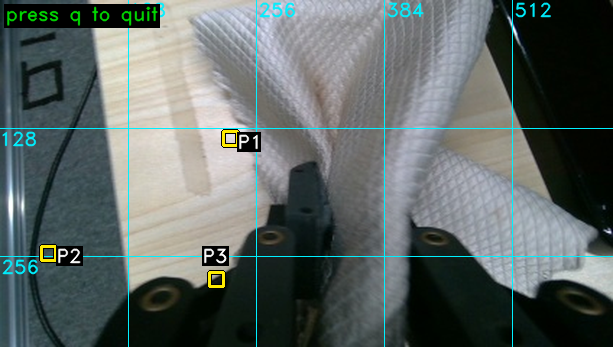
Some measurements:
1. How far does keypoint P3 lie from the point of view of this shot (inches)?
Its depth is about 2.8 inches.
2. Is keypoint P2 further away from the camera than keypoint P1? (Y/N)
Y.
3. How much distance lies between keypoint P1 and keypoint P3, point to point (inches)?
That's roughly 2.5 inches.
